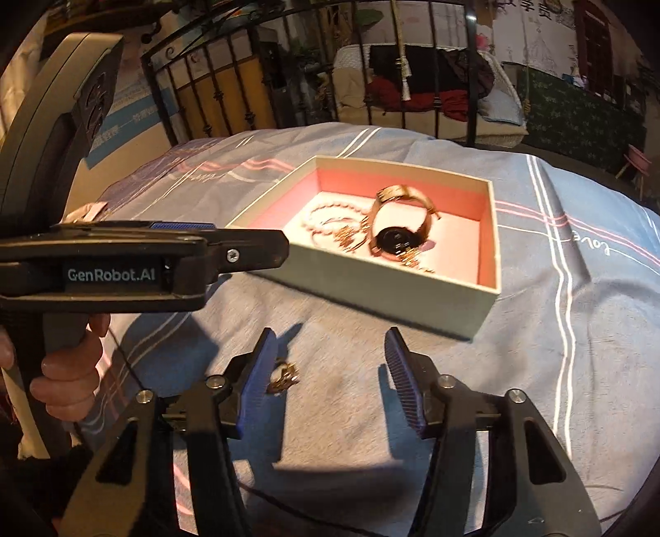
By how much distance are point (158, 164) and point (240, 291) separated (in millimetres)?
712

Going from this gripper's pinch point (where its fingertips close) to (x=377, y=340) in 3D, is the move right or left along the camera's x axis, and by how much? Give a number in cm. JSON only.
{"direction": "right", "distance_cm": 3.0}

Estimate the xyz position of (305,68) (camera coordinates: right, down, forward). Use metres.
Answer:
(-0.193, -1.679, 1.670)

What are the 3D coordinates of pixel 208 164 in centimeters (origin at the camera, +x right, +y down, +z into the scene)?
(-25.1, -21.3, 45.7)

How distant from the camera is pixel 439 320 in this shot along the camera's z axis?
0.15 meters

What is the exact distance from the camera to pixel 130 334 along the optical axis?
0.564ft

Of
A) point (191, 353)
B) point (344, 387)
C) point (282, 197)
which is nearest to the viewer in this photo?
point (344, 387)

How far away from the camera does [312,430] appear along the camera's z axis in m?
0.12

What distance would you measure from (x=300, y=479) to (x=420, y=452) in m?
0.07

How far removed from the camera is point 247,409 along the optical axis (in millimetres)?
70

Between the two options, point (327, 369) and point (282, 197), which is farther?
point (282, 197)

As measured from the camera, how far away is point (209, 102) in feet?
2.59

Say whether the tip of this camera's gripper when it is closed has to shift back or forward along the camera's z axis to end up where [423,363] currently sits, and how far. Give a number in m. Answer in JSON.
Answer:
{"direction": "back", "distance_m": 0.041}

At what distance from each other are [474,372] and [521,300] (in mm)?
75

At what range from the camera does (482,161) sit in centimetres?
31.2

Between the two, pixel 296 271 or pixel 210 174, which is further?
pixel 210 174

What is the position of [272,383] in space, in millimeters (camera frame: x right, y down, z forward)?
(-35, 72, 142)

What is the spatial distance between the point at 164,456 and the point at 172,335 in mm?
151

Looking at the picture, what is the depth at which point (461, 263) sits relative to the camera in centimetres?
19.7

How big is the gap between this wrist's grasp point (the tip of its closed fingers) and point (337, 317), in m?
0.05

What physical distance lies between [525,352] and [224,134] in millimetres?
1136

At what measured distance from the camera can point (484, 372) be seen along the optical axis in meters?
0.12

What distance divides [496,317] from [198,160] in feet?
2.01

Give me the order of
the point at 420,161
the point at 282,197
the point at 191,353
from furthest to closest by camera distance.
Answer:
1. the point at 420,161
2. the point at 282,197
3. the point at 191,353

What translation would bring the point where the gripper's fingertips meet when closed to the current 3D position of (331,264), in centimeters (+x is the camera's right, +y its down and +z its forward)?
(0.1, -3.8, 3.1)

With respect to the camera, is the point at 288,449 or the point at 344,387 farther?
the point at 344,387

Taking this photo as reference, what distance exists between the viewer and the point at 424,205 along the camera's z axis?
0.606ft
